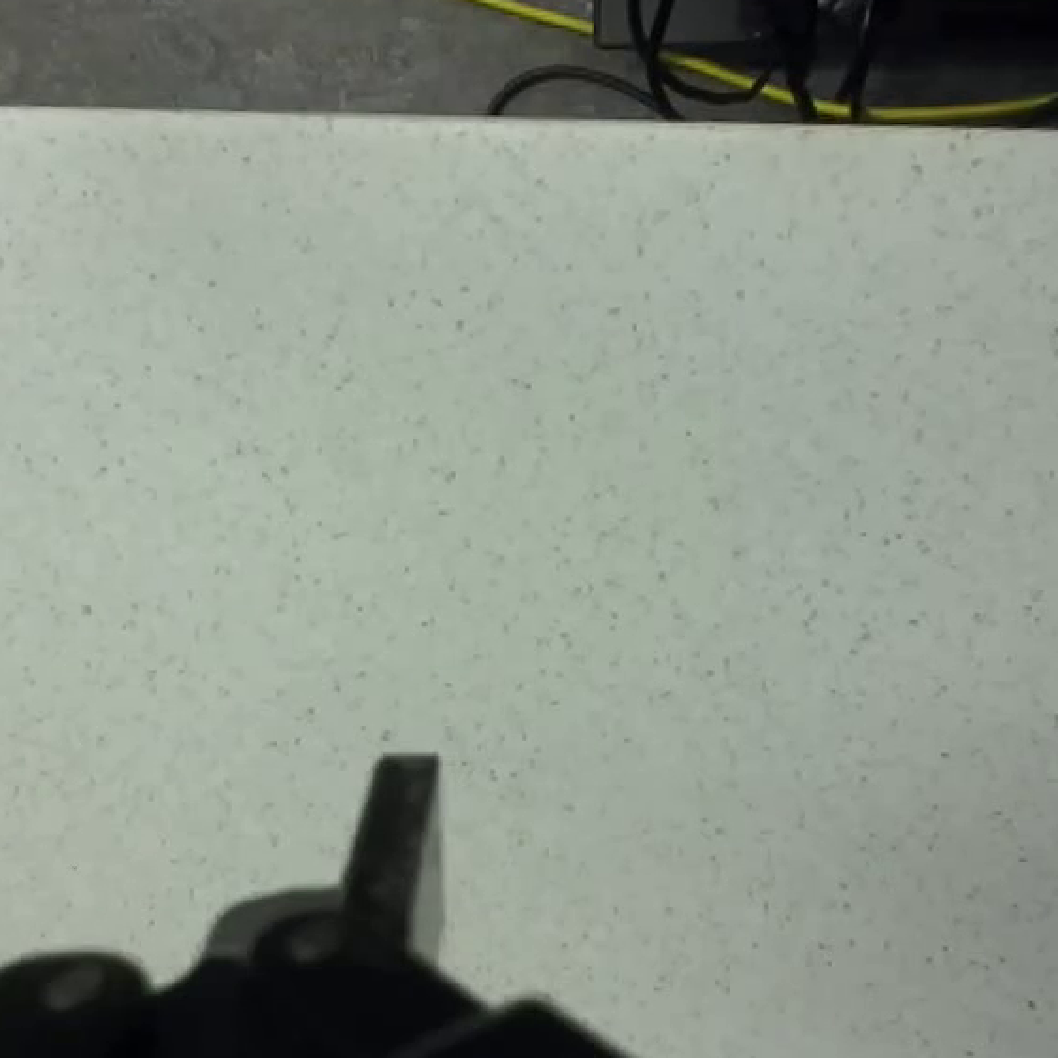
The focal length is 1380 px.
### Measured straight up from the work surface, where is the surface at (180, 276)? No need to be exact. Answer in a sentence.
Measured up from the work surface, the surface at (180, 276) is at 0 mm.

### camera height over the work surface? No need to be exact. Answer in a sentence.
The camera is 378 mm above the work surface.

